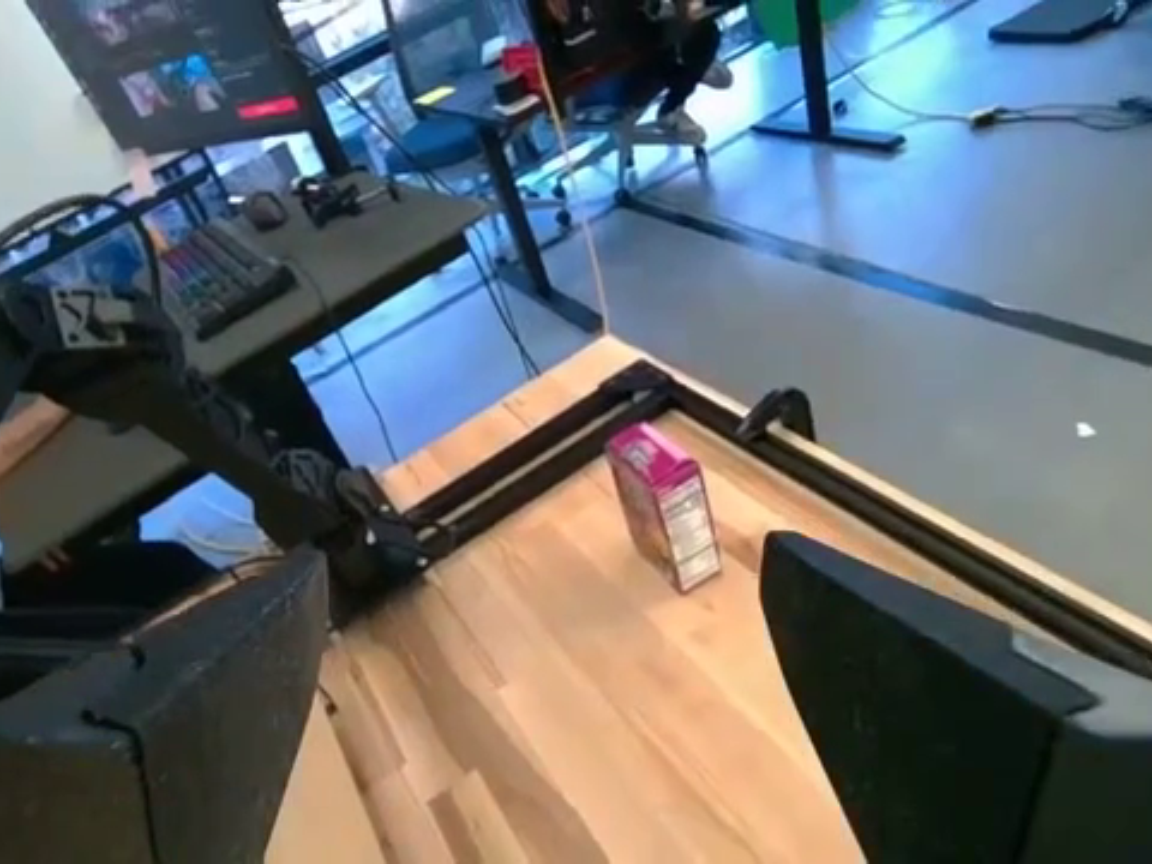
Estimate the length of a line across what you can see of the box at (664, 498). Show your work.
Real span ≈ 14.0 cm
Endpoints: (641, 423), (691, 585)
Span in the image = √((691 - 641)² + (585 - 423)²) = 170 px
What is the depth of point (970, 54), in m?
3.402
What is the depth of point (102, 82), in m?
1.296
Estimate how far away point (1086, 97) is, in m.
2.773
